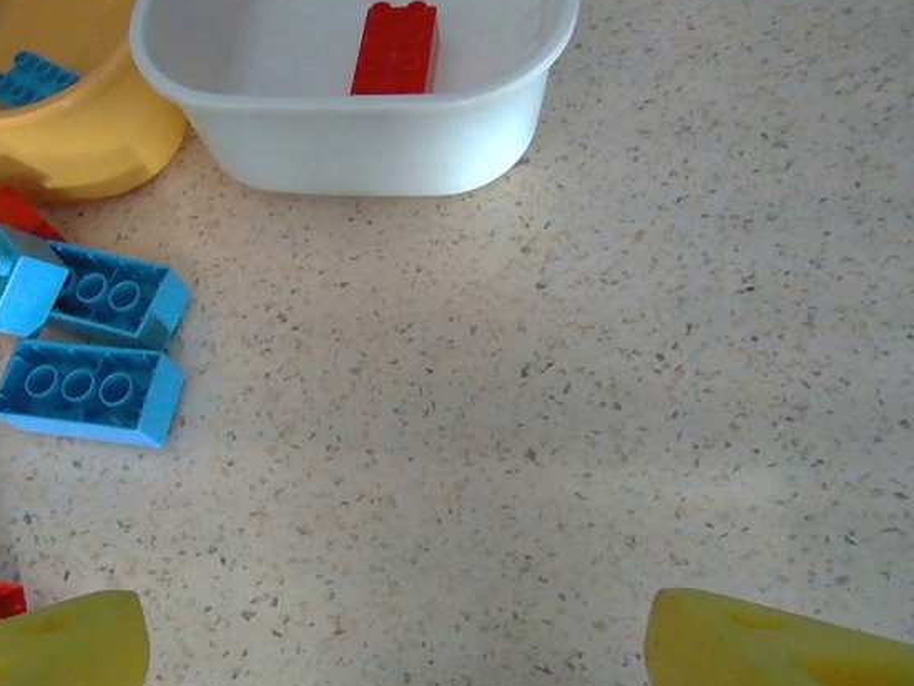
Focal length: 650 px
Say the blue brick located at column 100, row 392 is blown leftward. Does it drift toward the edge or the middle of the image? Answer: The edge
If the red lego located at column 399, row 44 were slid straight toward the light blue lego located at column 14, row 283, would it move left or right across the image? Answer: Left
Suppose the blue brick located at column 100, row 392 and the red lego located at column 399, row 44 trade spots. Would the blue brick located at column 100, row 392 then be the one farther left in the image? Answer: No
